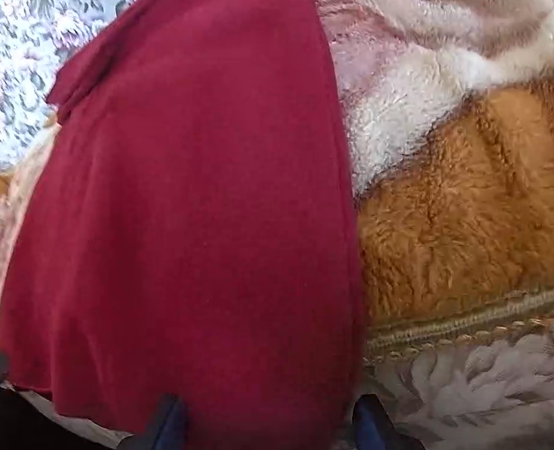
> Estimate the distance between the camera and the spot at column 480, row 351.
3.7 in
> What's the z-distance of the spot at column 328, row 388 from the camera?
3.8 in
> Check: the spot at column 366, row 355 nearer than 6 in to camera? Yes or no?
yes
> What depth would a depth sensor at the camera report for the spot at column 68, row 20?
18.1 in
